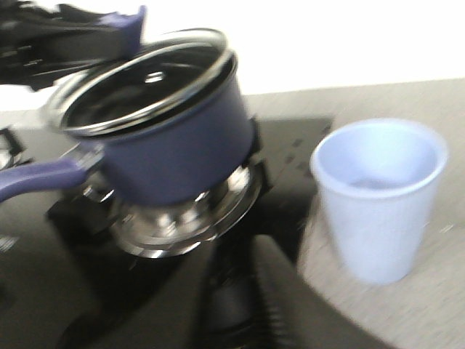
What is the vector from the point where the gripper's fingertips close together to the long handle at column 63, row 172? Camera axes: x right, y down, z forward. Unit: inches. (-5.3, -1.1, 6.4)
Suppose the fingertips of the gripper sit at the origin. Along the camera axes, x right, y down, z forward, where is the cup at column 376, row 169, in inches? (4.4, -1.2, 6.5)
